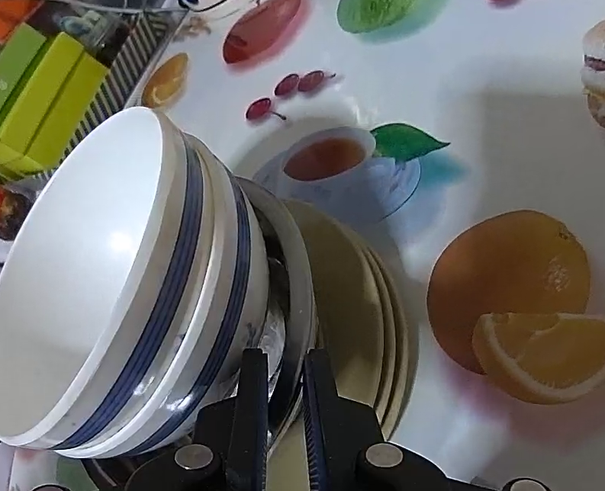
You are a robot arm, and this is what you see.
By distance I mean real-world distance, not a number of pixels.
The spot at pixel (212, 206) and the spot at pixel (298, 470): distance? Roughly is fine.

9 cm

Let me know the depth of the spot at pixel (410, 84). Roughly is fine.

24 cm

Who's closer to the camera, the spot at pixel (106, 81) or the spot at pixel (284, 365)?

the spot at pixel (284, 365)

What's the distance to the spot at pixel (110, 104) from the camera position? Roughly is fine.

47 cm

